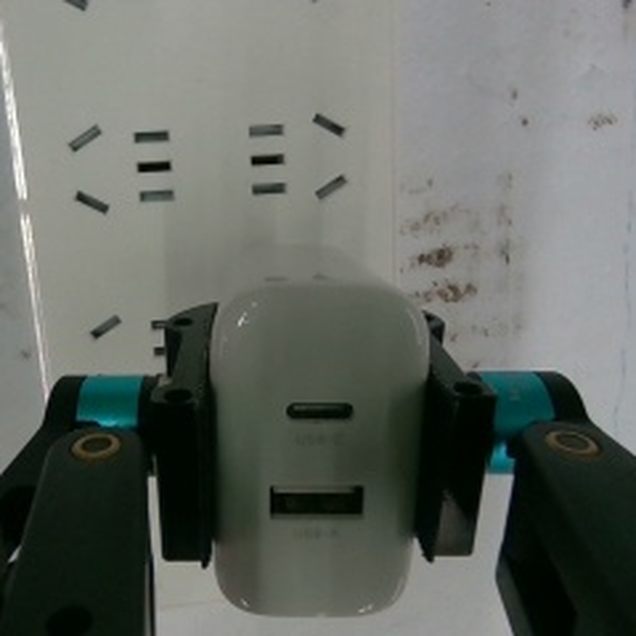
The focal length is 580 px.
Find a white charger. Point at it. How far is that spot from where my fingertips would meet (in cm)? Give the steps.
Where the fingertips would meet: pixel (283, 351), depth ≈ 11.2 cm
White charger: pixel (319, 335), depth ≈ 7.8 cm
Forward = object depth - fingertip depth = 7.8 - 11.2 = -3.4 cm
Right of the fingertips ≈ 0.2 cm
Down from the fingertips ≈ -0.4 cm
Straight-line distance = sqrt(forward^2 + right^2 + down^2) = sqrt((-3.4)^2 + 0.2^2 + (-0.4)^2) = 3.4 cm
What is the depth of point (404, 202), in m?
0.163
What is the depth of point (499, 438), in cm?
8.1
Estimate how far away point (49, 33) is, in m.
0.120
